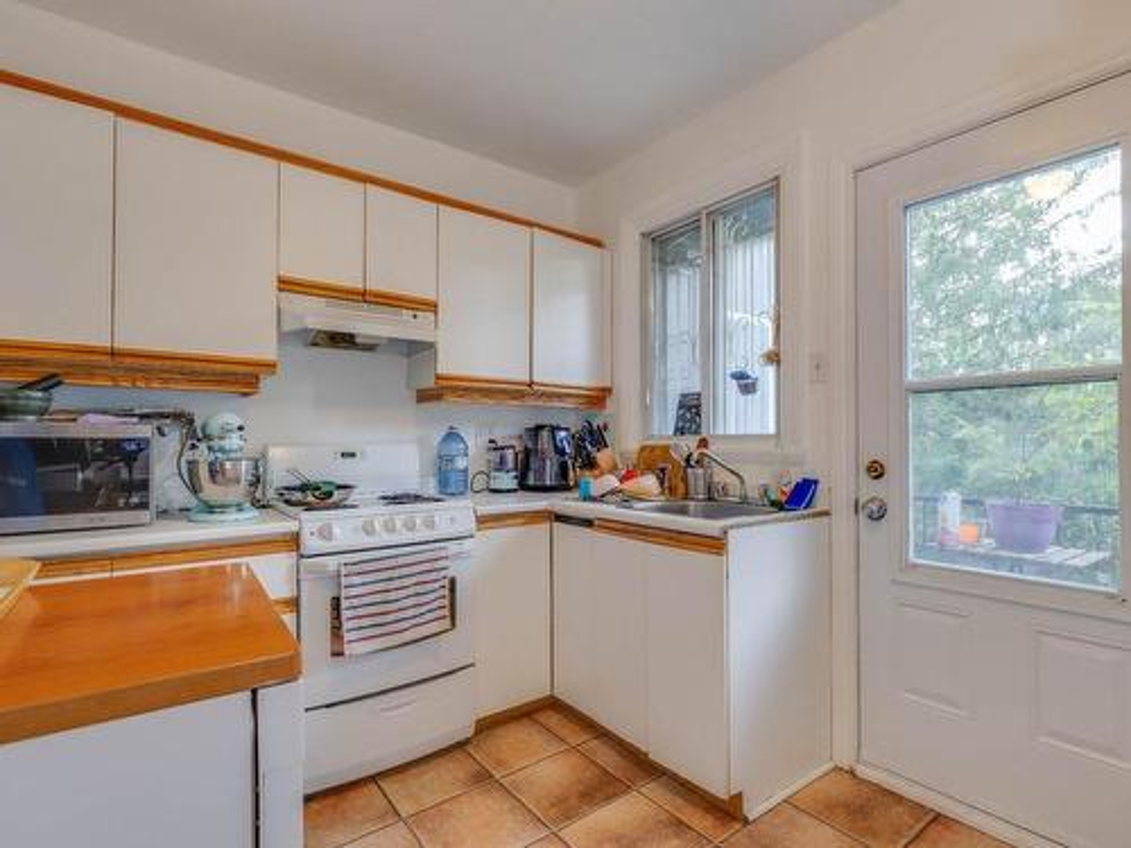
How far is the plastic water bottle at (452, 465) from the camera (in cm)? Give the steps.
Edge pixels: (452, 426), (452, 497)
Physical span ≈ 32.3 cm
Apparent span = 497 - 426 = 71 px
Focal length ≈ 590 px
Distance = focal length * physical span / apparent span = 590 * 32.3 / 71 = 268.4 cm
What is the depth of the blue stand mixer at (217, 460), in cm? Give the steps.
Edge pixels: (220, 412), (220, 520)
Physical span ≈ 34.7 cm
Apparent span = 520 - 412 = 108 px
Distance = focal length * physical span / apparent span = 590 * 34.7 / 108 = 189.6 cm
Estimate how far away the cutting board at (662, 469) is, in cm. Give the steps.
Edge pixels: (638, 448), (687, 495)
Physical span ≈ 30.1 cm
Apparent span = sqrt((687 - 638)^2 + (495 - 448)^2) = 68 px
Distance = focal length * physical span / apparent span = 590 * 30.1 / 68 = 261.2 cm
